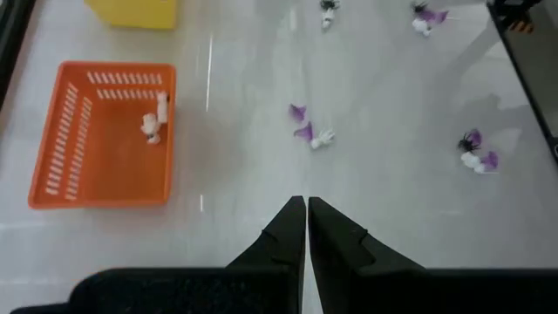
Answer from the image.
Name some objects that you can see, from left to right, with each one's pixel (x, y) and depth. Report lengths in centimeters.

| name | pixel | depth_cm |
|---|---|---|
| orange plastic basket | [93, 151] | 31.0 |
| white skeleton hand toy | [150, 127] | 31.7 |
| purple plastic toy | [297, 113] | 36.9 |
| purple plastic toy | [306, 133] | 36.1 |
| white skeleton hand toy | [325, 138] | 35.8 |
| white skeleton hand toy | [420, 25] | 45.8 |
| black plastic spider | [466, 144] | 39.1 |

